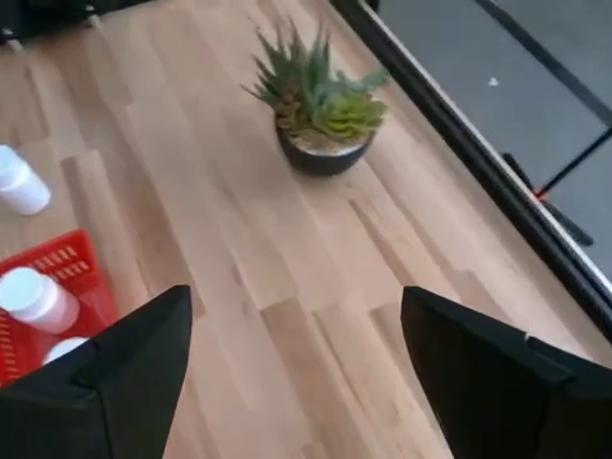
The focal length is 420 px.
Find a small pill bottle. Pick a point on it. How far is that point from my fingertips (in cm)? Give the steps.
Where the fingertips would meet: pixel (302, 301), depth ~ 10.9 cm
Small pill bottle: pixel (31, 295), depth ~ 31.9 cm
Forward = object depth - fingertip depth = 31.9 - 10.9 = 21.0 cm
Right of the fingertips ~ -18.9 cm
Down from the fingertips ~ 3.1 cm
Straight-line distance = sqrt(forward**2 + right**2 + down**2) = sqrt(21.0**2 + (-18.9)**2 + 3.1**2) = 28.4 cm
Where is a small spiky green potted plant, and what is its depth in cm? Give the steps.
Location: (328, 112)
Edges: (258, 65), (372, 141)
Size in the image = sqrt((372 - 258)**2 + (141 - 65)**2) = 137 px
Actual size ~ 13.2 cm
Distance = focal length * actual size / size in the image = 420 * 13.2 / 137 = 40.5 cm
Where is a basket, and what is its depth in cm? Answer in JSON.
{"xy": [5, 344], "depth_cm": 35.5}
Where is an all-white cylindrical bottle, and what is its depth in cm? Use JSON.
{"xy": [5, 171], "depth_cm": 37.4}
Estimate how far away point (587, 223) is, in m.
1.361
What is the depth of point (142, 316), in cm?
8.5
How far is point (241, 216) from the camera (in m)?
0.429
